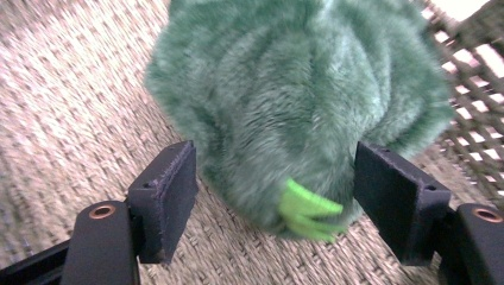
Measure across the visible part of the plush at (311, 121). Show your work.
Physical size ≈ 12.7 cm
Edges: (174, 121), (448, 121)
Size in the image = 448 - 174 = 274 px
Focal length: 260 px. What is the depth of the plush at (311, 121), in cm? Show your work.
Distance = focal length · physical size / size in the image = 260 · 12.7 / 274 = 12.1 cm
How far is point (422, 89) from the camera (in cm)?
11.4
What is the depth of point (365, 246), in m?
0.167
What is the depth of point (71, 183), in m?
0.178
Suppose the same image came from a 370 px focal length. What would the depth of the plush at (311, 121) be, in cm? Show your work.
Distance = focal length · physical size / size in the image = 370 · 12.7 / 274 = 17.1 cm
